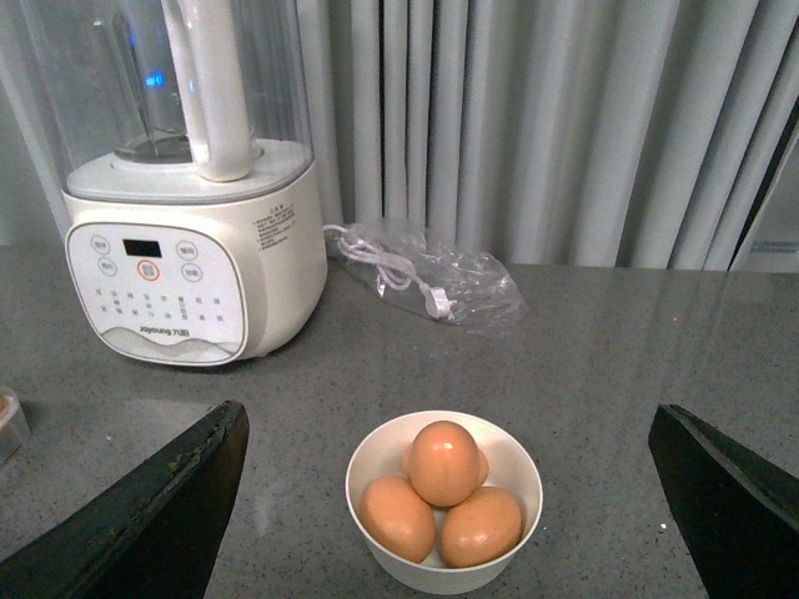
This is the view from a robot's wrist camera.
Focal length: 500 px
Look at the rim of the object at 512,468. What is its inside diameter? approx. 11.2 cm
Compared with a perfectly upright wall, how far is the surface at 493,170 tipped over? approx. 3°
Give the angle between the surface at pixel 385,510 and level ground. approx. 23°
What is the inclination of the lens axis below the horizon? approx. 30°
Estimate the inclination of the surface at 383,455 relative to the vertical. approx. 31°
